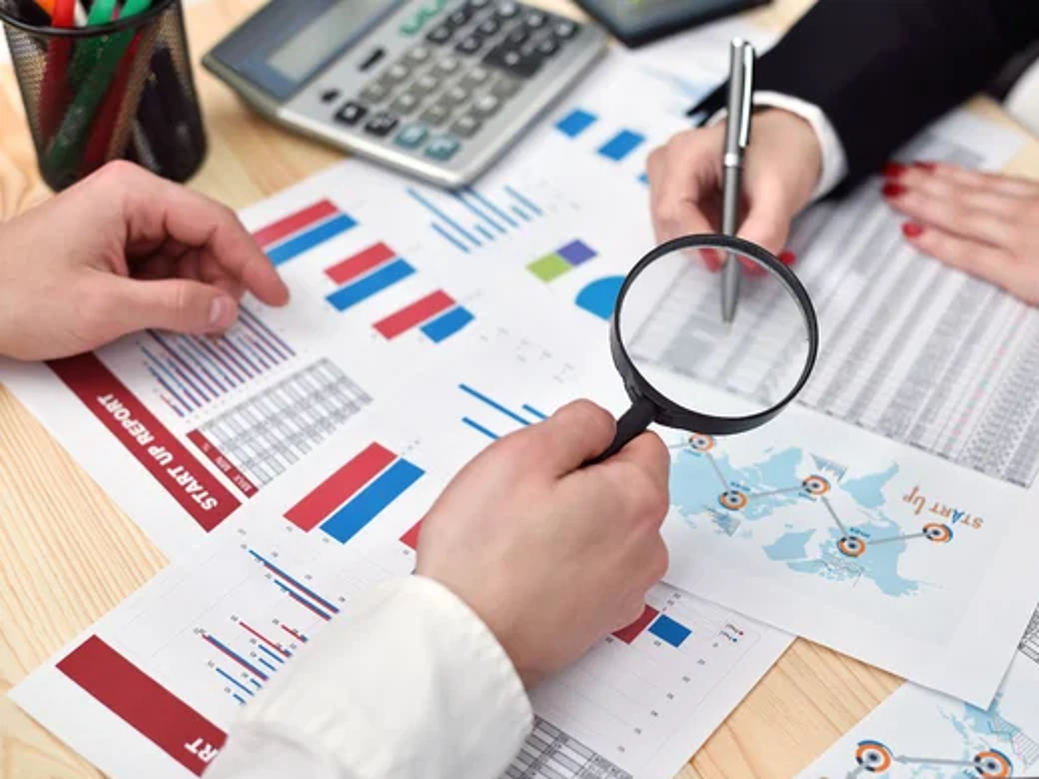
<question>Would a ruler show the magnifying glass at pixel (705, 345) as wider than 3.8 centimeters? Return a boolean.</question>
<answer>True</answer>
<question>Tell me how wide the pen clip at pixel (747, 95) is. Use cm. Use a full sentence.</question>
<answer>The width of the pen clip at pixel (747, 95) is 0.3 centimeters.</answer>
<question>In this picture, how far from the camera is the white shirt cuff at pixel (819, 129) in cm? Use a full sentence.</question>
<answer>The depth of the white shirt cuff at pixel (819, 129) is 79.8 centimeters.</answer>
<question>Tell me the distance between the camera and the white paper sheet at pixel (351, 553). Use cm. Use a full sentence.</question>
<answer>The estimated depth of the white paper sheet at pixel (351, 553) from the camera is 65.5 centimeters.</answer>
